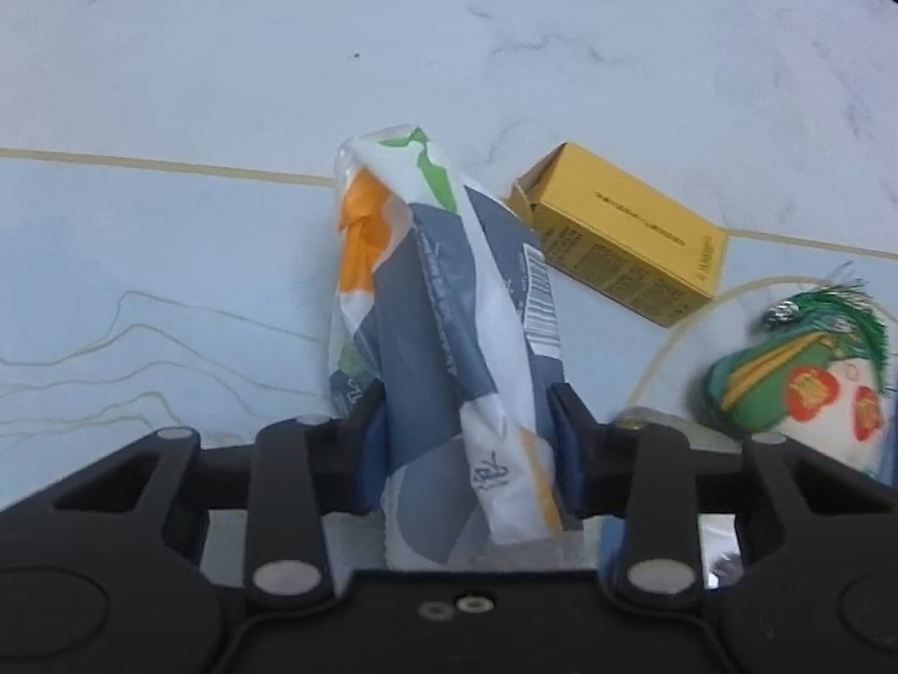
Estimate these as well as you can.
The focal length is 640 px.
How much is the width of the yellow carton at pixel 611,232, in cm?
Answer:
4.1 centimetres
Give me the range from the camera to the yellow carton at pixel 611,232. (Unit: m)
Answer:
0.205 metres
